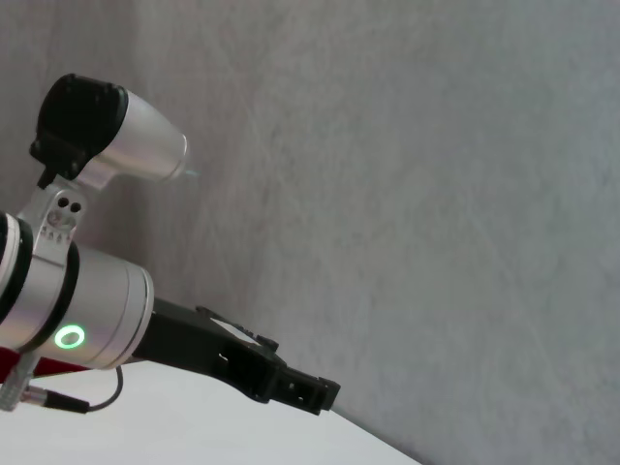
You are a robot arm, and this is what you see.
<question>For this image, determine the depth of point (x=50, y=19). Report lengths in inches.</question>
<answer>It's about 49.3 inches away.</answer>
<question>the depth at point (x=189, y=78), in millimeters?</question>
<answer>Roughly 1007 millimeters.</answer>
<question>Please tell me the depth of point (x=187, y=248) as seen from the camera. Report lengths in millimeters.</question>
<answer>I'd estimate 1005 millimeters.</answer>
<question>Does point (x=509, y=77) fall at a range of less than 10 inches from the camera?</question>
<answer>no</answer>
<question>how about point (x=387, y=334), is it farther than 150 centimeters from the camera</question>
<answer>no</answer>
